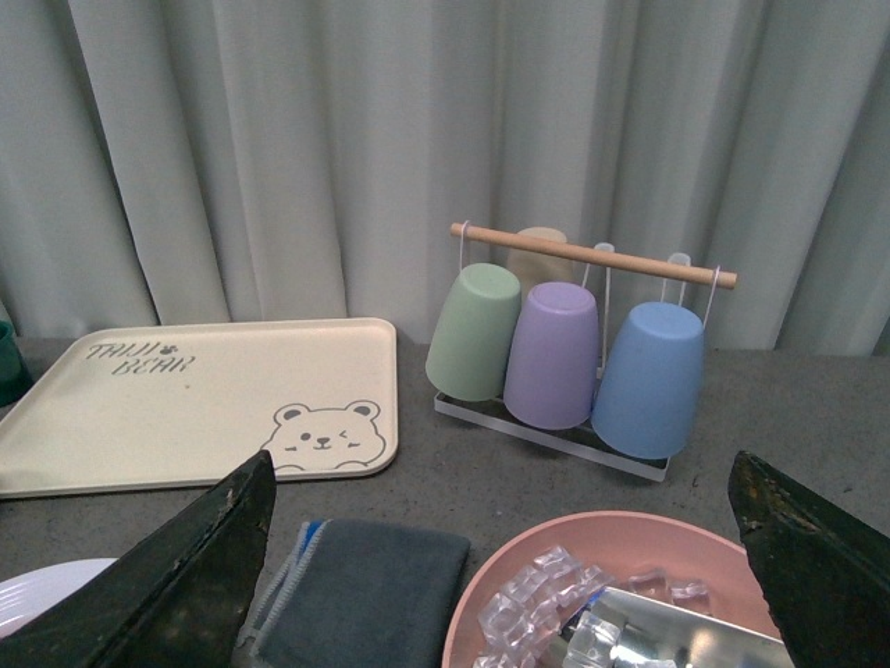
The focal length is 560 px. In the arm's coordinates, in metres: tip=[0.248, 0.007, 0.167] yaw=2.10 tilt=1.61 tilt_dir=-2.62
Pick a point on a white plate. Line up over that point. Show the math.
White plate: pixel (29, 594)
Where the gripper would land: below the picture
Gap right in the picture ≈ -0.285 m
Gap up in the picture ≈ 0.162 m
Picture right, in the arm's axes = (cos(yaw), sin(yaw)) = (cos(2.10), sin(2.10)) = (-0.505, 0.863)
Picture up, in the arm's axes = (-sin(yaw), cos(yaw)) = (-0.863, -0.505)
Move = gap right × picture right + gap up × picture up = -0.285 × (-0.505, 0.863) + 0.162 × (-0.863, -0.505) = (0.004, -0.328) m
Goal = tip + move = (0.248, 0.007) + (0.004, -0.328) = (0.252, -0.321) m
Distance to move = √(0.004² + (-0.328)²) = 0.328 m
Lined up already (within 0.02 m)? 0.328 ≥ 0.02, so no
